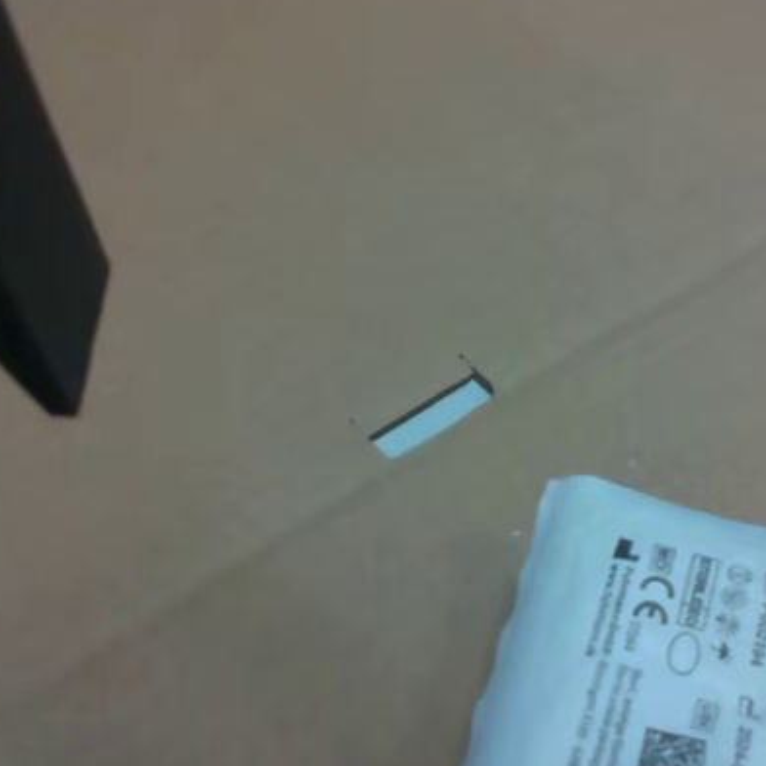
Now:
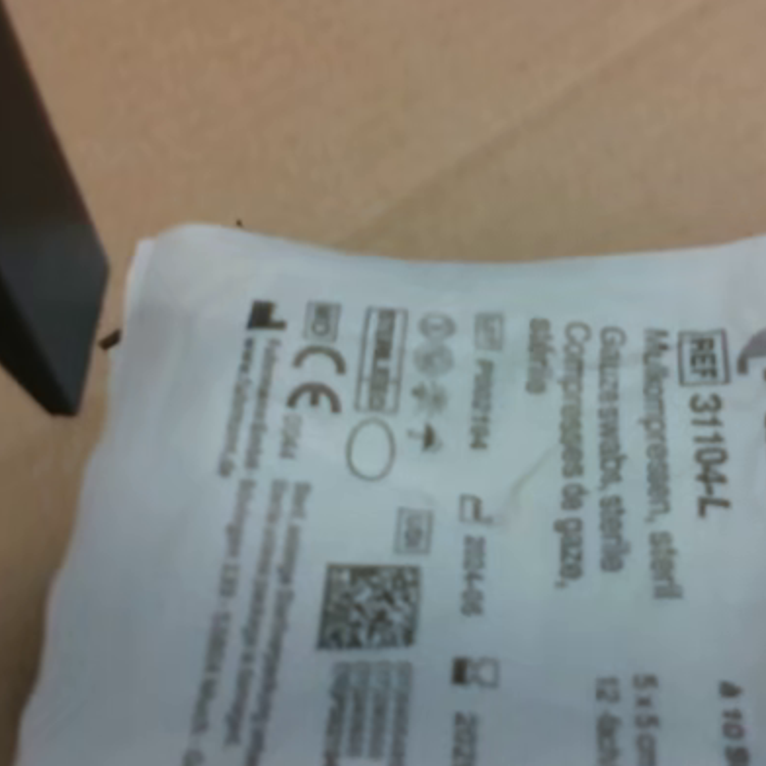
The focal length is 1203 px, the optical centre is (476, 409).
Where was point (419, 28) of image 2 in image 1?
[583, 219]
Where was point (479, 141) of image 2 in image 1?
[631, 313]
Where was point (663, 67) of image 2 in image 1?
[763, 269]
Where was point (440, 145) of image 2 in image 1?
[603, 314]
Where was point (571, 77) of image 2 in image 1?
[696, 269]
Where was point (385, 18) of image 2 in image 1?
[558, 208]
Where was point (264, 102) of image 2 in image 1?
[472, 267]
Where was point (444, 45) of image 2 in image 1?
[602, 235]
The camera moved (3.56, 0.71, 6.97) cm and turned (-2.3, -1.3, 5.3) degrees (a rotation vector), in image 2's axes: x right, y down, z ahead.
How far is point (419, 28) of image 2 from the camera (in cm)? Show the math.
Same point in image 1: (583, 219)
Lens distortion: small
With the camera's turn undone = (583, 219) rotated by (2.3, 1.3, -5.3) degrees = (591, 158)
Disparity in x = 591 - 419 = 172 px
Pixels from centre = 591 - 476 = 115 px
Depth = (focal length × move right - pixels from centre × move ahead) / disparity = (1203 × 3.56 - 115 × 6.97) / 172 = (4282.68 - 801.55) / 172 = 3481.13 / 172 = 20.2 cm
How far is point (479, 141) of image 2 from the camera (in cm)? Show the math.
Same point in image 1: (631, 313)
Lens distortion: small
With the camera's turn undone = (631, 313) rotated by (2.3, 1.3, -5.3) degrees = (648, 249)
Disparity in x = 648 - 479 = 169 px
Pixels from centre = 648 - 476 = 172 px
Depth = (focal length × move right - pixels from centre × move ahead) / disparity = (1203 × 3.56 - 172 × 6.97) / 169 = (4282.68 - 1198.84) / 169 = 3083.84 / 169 = 18.2 cm
